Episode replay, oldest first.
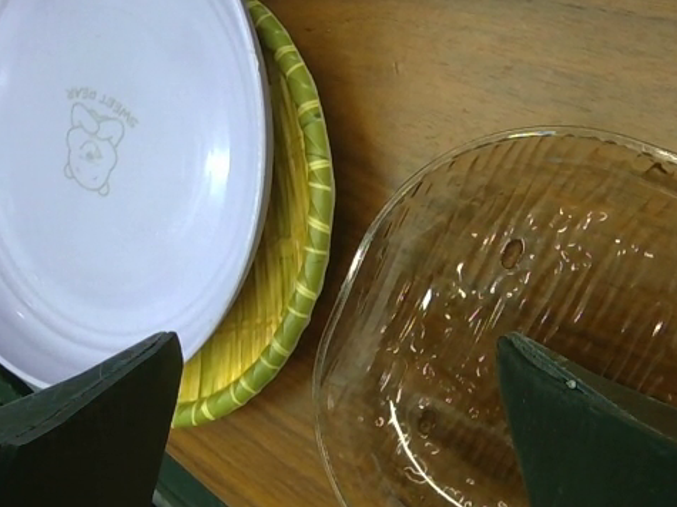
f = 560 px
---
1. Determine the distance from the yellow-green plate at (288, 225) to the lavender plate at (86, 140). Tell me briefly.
Close to 4.1 inches.
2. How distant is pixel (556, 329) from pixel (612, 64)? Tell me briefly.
Roughly 3.0 inches.
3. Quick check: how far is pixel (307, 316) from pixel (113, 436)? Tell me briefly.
It comes to 3.4 inches.
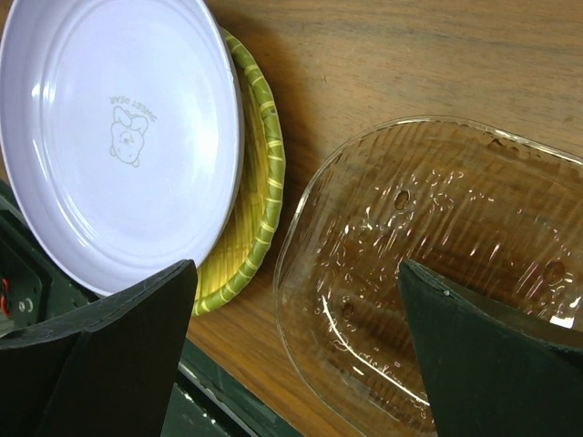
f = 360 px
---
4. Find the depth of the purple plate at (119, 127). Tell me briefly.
The purple plate at (119, 127) sits about 8.9 inches away.
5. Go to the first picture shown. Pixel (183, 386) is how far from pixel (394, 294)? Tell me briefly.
Just about 3.7 inches.
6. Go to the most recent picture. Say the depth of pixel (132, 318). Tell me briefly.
Approximately 3.7 inches.
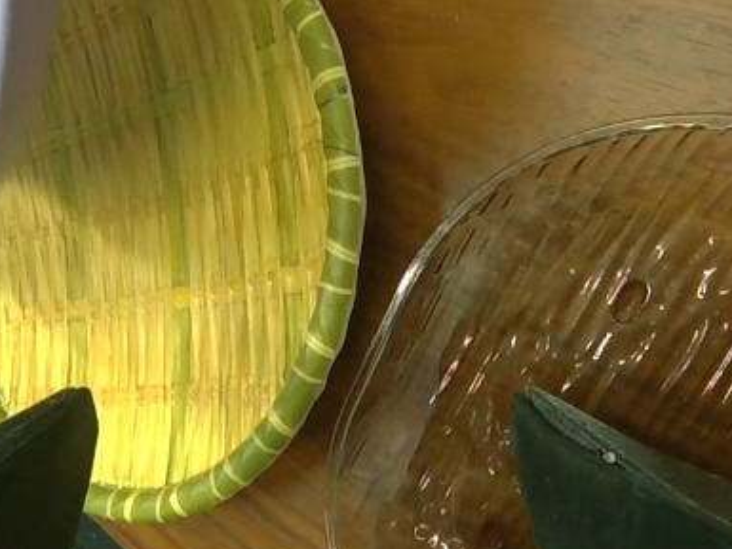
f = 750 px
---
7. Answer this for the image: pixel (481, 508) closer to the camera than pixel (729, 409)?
no
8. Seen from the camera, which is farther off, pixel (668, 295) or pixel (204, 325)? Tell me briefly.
I'd go with pixel (204, 325).
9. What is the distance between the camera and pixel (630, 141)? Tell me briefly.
Around 6.0 inches.
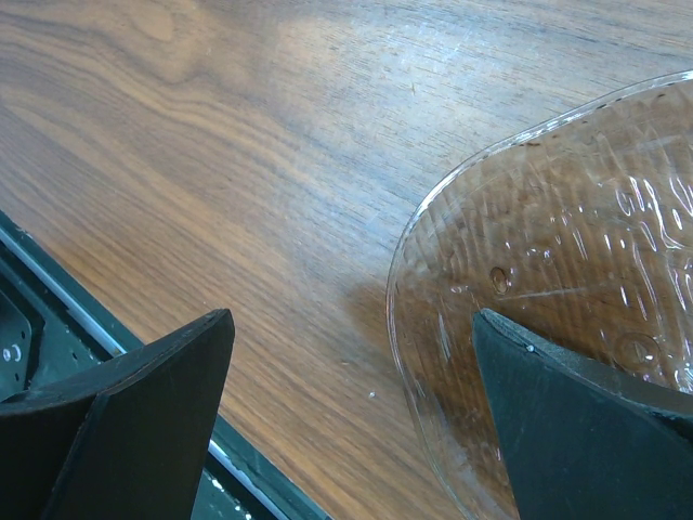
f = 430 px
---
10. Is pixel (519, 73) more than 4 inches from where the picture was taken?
yes
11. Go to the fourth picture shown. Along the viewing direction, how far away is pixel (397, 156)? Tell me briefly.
Looks like 6.3 inches.
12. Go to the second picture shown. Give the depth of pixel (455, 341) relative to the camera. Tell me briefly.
3.7 inches, roughly.
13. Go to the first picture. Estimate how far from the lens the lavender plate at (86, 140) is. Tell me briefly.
The depth is 9.2 inches.
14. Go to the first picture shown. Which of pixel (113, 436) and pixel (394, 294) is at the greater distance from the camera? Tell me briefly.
Pixel (394, 294) lies farther out.
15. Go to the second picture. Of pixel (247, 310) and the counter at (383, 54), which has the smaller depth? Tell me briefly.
The counter at (383, 54) is nearer the lens.
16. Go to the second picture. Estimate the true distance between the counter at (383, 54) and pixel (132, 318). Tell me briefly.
They're about 5.9 inches apart.
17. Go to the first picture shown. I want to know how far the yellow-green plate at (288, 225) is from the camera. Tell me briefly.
It's roughly 7.5 inches from the lens.
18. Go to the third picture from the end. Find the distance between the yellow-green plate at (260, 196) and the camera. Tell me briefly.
The camera is 7.2 inches from the yellow-green plate at (260, 196).
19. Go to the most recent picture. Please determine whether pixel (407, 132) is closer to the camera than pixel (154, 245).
yes
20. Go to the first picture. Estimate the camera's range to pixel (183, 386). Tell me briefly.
That's 8.6 inches.
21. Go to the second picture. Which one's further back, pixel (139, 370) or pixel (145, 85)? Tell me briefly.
Farther: pixel (145, 85)
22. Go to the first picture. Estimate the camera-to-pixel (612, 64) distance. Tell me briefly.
Roughly 6.1 inches.
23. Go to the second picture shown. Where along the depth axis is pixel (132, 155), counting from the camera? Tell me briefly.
It's 8.8 inches away.
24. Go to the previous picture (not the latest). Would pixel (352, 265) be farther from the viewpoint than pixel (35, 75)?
yes
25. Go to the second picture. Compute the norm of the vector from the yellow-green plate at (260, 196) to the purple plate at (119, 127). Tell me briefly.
roughly 4.4 inches
